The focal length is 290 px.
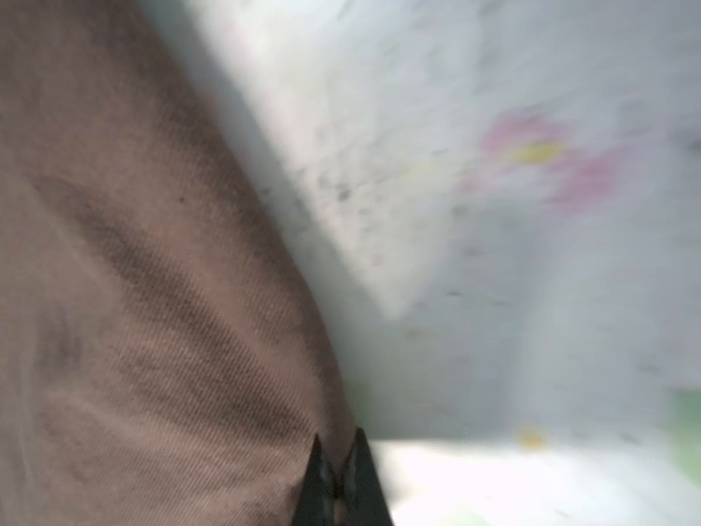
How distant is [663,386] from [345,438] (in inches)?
3.13

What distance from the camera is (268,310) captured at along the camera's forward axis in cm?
8.6

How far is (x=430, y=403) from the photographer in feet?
0.29

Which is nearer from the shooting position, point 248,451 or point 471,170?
point 471,170

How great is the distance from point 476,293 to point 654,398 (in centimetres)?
4.7

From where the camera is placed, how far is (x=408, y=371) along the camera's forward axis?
8.9cm

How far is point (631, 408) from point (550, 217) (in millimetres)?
50

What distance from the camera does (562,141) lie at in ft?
0.21

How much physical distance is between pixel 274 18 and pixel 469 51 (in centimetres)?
4.5

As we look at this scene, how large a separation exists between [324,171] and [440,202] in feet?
0.10

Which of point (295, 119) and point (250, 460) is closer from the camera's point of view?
point (295, 119)

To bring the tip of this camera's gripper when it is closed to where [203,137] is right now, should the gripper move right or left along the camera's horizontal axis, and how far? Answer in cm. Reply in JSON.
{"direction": "left", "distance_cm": 3.3}

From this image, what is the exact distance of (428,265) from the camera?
0.258ft

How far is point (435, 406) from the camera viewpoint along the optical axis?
0.294 feet

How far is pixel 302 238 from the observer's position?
0.09 meters

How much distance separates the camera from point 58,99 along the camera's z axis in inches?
2.82

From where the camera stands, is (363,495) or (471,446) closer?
(363,495)

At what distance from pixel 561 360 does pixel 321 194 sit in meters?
0.07

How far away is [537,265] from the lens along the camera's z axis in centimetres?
7.2

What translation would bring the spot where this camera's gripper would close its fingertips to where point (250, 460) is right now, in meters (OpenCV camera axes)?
(-0.029, 0.011, 0.006)

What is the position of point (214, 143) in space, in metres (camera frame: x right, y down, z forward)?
(-0.037, -0.030, 0.079)

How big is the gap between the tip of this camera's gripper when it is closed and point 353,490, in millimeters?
26

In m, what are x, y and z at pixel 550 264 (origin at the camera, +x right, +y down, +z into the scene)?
(0.046, 0.001, 0.071)

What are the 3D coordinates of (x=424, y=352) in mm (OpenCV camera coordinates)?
(21, 24, 86)
